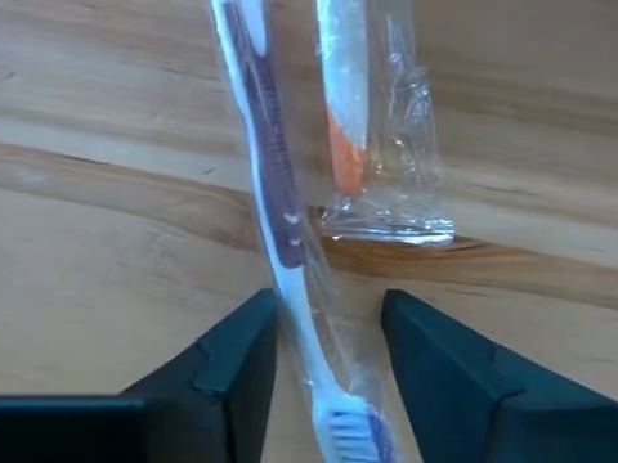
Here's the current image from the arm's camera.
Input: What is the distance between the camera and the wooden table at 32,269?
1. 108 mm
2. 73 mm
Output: 1.
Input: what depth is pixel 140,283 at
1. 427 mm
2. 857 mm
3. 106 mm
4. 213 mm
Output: 3.
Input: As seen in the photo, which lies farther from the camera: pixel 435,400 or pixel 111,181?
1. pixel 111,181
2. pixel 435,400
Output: 1.
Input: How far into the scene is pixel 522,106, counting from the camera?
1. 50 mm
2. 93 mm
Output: 2.
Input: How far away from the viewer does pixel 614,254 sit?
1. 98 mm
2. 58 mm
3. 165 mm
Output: 1.
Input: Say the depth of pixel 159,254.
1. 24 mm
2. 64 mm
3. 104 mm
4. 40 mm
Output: 3.
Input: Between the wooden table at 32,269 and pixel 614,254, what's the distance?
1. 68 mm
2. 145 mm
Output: 2.
